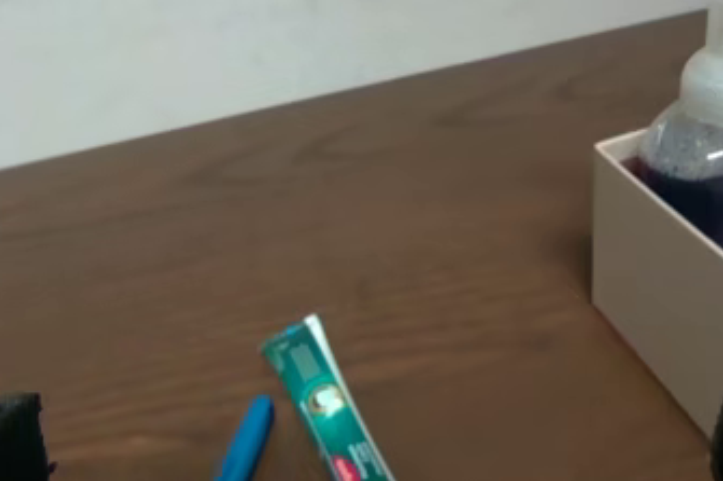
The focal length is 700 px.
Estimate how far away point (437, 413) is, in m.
0.31
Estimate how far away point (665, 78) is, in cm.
55.6
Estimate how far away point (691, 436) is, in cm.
27.8
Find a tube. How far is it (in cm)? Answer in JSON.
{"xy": [296, 350], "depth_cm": 33.9}
